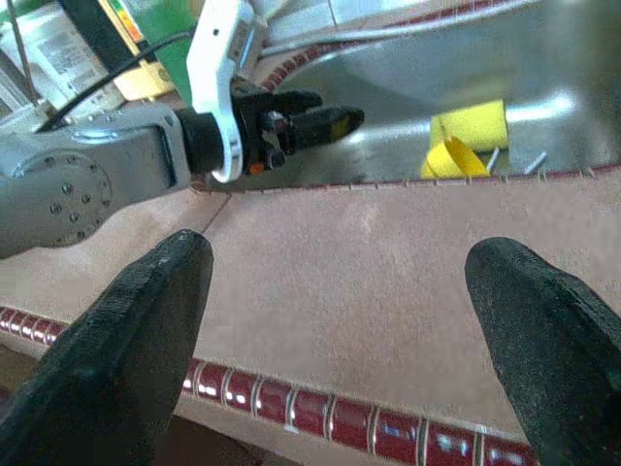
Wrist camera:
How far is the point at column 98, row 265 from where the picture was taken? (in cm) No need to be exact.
33 cm
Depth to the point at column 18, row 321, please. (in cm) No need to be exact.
32 cm
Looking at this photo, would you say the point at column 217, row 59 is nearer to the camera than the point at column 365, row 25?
yes
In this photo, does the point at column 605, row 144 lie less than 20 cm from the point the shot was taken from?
no
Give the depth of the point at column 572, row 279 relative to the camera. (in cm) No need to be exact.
7 cm
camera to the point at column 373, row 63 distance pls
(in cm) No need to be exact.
54 cm
